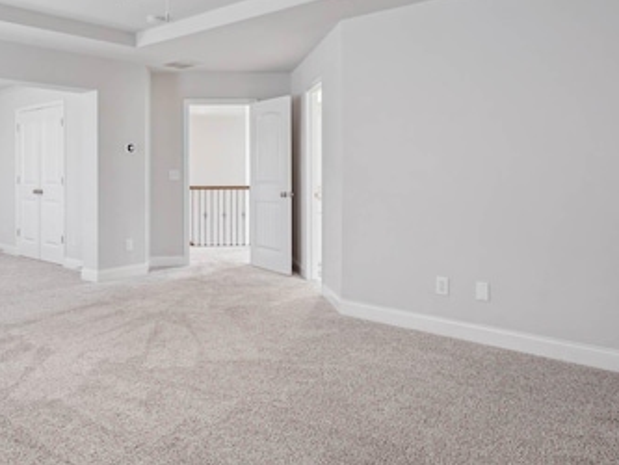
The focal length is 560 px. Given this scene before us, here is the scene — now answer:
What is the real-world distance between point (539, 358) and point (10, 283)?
16.4ft

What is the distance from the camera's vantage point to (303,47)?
580cm

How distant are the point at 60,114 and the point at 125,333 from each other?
4.10 metres

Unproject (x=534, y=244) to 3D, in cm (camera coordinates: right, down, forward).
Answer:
(148, 6, 417)

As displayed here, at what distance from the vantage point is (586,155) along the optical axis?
3935 millimetres

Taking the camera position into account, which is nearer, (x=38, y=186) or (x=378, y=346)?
(x=378, y=346)

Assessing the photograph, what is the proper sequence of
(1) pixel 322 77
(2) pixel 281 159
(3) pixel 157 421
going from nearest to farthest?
(3) pixel 157 421 < (1) pixel 322 77 < (2) pixel 281 159

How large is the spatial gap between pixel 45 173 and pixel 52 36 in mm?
2873

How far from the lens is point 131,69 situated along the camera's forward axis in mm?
6228

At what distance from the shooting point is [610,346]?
397 centimetres

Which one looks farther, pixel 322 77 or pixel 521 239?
pixel 322 77

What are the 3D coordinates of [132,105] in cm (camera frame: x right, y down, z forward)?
(-211, -152, 630)

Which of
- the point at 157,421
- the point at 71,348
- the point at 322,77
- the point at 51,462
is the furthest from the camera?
the point at 322,77

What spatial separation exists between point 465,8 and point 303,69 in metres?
2.60

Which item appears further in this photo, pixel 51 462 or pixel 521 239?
pixel 521 239

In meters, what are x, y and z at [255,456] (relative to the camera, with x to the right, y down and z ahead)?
(-0.25, 0.96, 2.50)

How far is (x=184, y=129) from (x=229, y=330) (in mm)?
3586

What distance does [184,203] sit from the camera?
7.20 m

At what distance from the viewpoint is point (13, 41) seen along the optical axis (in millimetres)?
4914

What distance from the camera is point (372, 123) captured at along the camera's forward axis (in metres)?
4.79

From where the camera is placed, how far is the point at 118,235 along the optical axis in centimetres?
627

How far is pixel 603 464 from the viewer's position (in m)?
2.72

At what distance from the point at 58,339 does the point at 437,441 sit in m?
2.64
